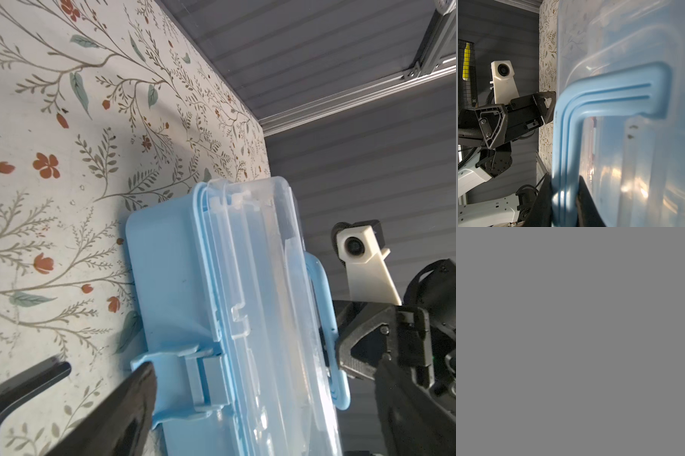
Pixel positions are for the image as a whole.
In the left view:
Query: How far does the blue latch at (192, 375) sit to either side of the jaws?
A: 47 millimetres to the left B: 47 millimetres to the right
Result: A: 47 millimetres to the left
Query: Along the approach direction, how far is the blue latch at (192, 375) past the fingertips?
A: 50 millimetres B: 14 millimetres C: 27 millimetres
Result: A: 50 millimetres
